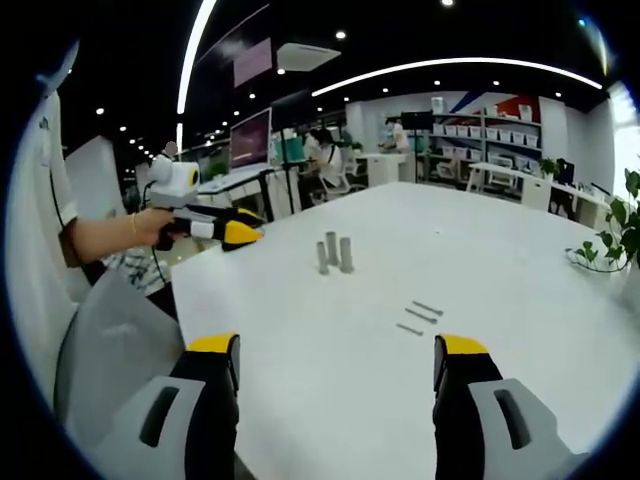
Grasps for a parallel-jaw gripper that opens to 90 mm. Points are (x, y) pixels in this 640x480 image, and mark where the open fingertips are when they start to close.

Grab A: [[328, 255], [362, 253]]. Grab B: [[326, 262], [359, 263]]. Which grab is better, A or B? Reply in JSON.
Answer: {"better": "A", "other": "misses"}

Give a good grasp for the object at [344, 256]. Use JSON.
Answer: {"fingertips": [[334, 254], [357, 253]]}

